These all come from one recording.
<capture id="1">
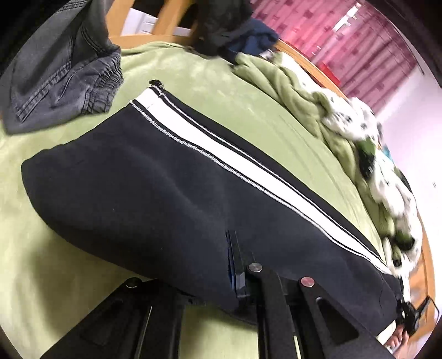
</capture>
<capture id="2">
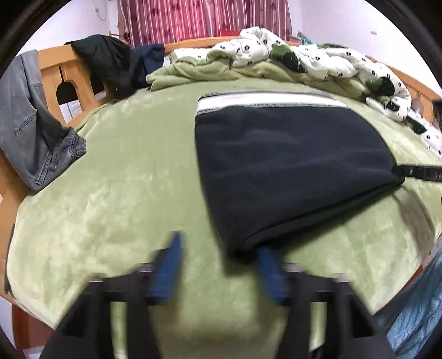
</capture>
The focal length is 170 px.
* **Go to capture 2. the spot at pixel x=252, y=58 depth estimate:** 59.8 cm
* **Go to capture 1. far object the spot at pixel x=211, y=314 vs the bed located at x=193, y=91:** the bed located at x=193, y=91
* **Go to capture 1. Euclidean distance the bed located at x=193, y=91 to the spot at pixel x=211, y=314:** 36.9 cm
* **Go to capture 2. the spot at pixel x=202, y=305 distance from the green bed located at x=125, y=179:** 18.9 cm
